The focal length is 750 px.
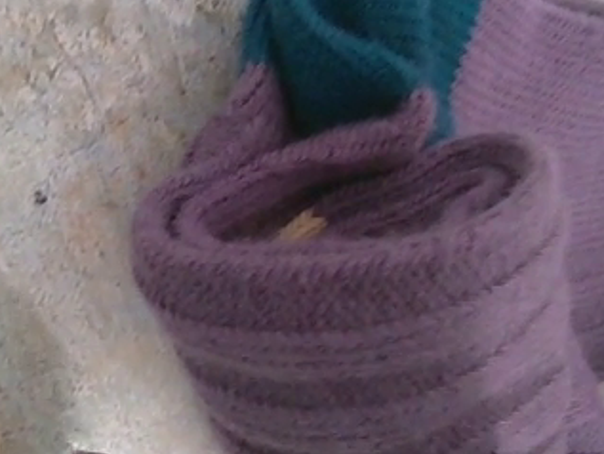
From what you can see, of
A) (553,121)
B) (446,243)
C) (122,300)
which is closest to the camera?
(446,243)

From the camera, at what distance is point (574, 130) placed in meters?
0.137

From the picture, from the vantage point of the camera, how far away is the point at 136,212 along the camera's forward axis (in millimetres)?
98

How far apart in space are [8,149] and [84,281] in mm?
20

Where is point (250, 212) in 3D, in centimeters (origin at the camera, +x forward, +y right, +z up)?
(9.6, -0.7, 0.2)

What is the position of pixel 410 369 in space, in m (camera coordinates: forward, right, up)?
(0.084, 0.012, -0.016)

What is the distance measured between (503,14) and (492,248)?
4.8 centimetres

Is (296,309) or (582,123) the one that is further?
(582,123)

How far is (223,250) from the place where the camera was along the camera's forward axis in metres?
0.082

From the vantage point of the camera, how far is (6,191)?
88mm

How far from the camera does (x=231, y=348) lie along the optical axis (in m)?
0.083

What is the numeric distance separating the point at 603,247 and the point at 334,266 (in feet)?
0.317

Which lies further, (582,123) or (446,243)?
(582,123)

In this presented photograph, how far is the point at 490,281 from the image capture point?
0.272ft

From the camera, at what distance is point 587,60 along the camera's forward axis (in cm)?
13.1

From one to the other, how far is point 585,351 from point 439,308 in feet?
0.294

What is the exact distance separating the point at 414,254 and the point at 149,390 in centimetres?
4.8

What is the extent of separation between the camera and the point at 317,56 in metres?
0.095

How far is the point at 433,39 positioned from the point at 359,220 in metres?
0.029

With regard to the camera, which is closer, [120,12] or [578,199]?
[120,12]

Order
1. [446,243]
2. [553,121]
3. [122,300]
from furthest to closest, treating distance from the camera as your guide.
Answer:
1. [553,121]
2. [122,300]
3. [446,243]

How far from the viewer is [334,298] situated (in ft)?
0.260

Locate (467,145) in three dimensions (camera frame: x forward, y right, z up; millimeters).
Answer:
(95, 21, 10)
